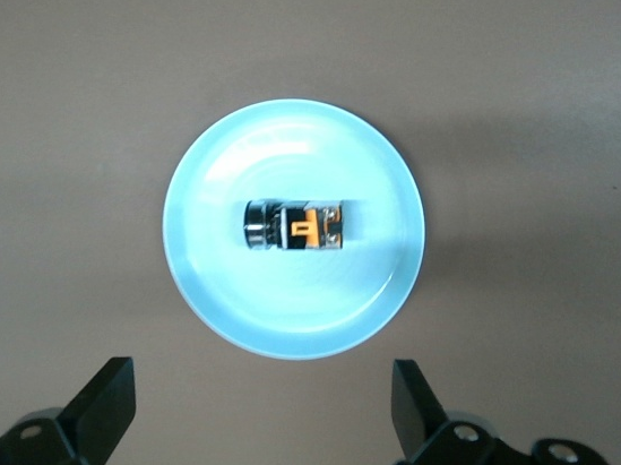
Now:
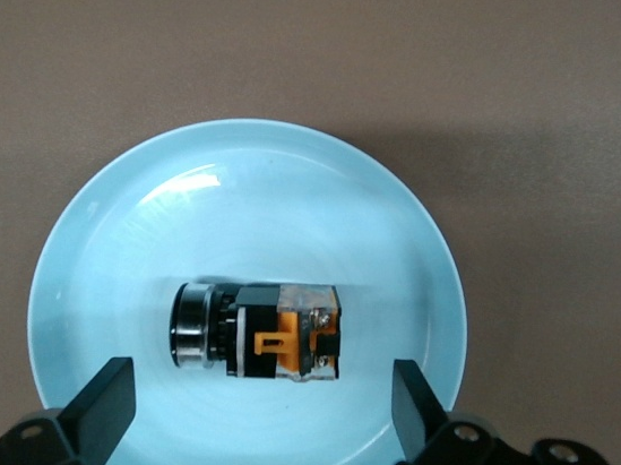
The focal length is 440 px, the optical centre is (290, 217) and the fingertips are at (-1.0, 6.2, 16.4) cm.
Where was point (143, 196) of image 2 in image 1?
[225, 151]
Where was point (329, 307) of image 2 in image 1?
[335, 206]
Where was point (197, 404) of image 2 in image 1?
[261, 268]
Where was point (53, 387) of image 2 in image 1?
[179, 264]
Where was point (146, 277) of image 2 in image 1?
[228, 201]
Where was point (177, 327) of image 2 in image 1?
[247, 225]
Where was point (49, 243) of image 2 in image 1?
[172, 184]
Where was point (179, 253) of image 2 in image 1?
[247, 185]
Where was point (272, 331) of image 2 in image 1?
[302, 221]
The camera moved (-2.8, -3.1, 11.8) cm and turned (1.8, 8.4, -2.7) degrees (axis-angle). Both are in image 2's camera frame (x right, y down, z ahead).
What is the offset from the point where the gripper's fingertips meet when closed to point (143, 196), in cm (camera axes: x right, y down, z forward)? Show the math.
Same point in image 1: (225, 151)
Lens distortion: small
Without the rotation = (225, 151) rotated by (-1.8, -8.4, 2.7) degrees = (161, 159)
Parallax in y = 159 - 196 = -37 px
Pixels from centre = 159 - 217 = -58 px
Depth = (focal length * move down - pixels from centre * move ahead) / parallax = (440 * (-3.1) - (-58) * 11.8) / (-37) = (-1364 - (-684.4)) / (-37) = -679.6 / (-37) = 18.4 cm
Right of the camera = (x - centre x) * depth / focal length = (143 - 290) * 18.4 / 440 = -6.1 cm
Down from the camera = (y - centre y) * depth / focal length = (196 - 217) * 18.4 / 440 = -0.9 cm
Offset = (right, down, depth) - fingertips = (-6.1, -0.9, 18.4) - (-1.0, 6.2, 16.4) = (-5.1, -7.1, 2.0) cm
Between the fingers? no
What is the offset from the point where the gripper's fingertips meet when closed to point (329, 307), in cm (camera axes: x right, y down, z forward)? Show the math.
Same point in image 1: (335, 206)
Lens distortion: small
Without the rotation = (335, 206) rotated by (-1.8, -8.4, 2.7) degrees = (270, 220)
Parallax in y = 220 - 307 = -87 px
Pixels from centre = 220 - 217 = 3 px
Depth = (focal length * move down - pixels from centre * move ahead) / parallax = (440 * (-3.1) - 3 * 11.8) / (-87) = (-1364 - 35.4) / (-87) = -1399.4 / (-87) = 16.1 cm
Right of the camera = (x - centre x) * depth / focal length = (329 - 290) * 16.1 / 440 = 1.4 cm
Down from the camera = (y - centre y) * depth / focal length = (307 - 217) * 16.1 / 440 = 3.3 cm
Offset = (right, down, depth) - fingertips = (1.4, 3.3, 16.1) - (-1.0, 6.2, 16.4) = (2.4, -2.9, -0.3) cm
Between the fingers? no
